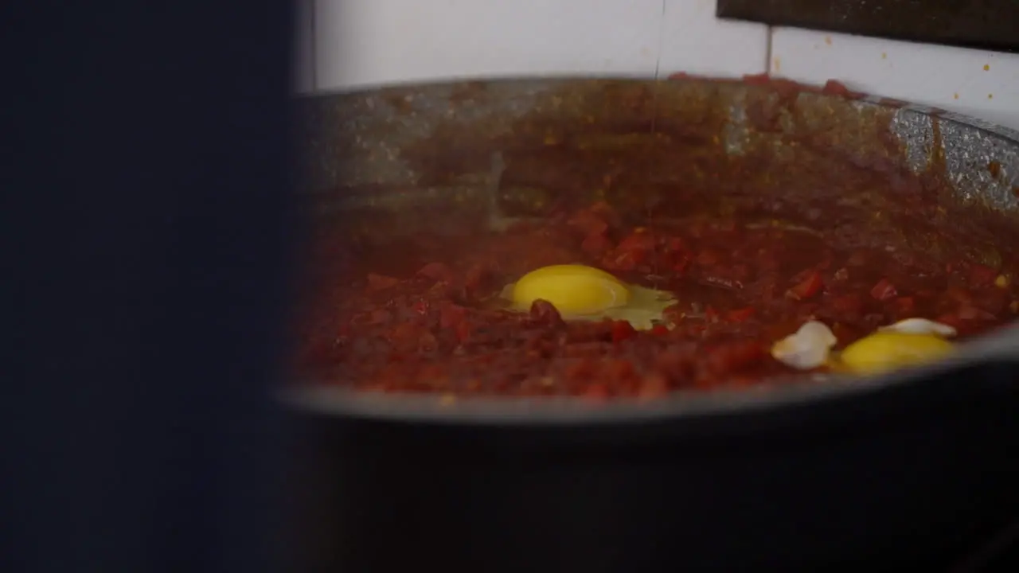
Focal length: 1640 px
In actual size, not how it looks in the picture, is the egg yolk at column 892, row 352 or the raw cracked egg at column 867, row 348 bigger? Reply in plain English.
bigger is the raw cracked egg
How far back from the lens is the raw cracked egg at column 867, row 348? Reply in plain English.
It's roughly 55.8 cm from the lens.
